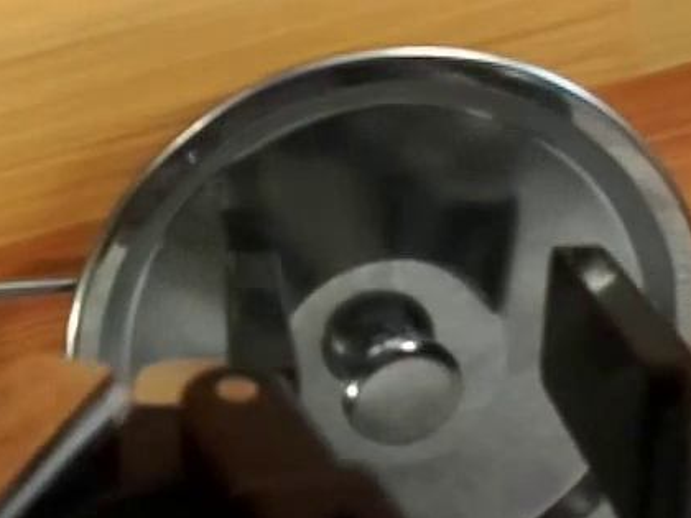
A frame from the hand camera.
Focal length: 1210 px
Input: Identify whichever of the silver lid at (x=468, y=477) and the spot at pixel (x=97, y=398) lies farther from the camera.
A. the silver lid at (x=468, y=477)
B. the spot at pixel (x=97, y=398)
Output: A
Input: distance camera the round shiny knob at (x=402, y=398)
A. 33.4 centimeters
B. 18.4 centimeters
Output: B
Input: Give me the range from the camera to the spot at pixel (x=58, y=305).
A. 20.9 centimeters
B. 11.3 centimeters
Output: A
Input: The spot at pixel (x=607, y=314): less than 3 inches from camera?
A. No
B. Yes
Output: A
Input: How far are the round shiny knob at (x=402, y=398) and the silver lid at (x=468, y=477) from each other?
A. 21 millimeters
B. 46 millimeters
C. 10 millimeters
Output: A
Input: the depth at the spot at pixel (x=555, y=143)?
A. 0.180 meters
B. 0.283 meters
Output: A
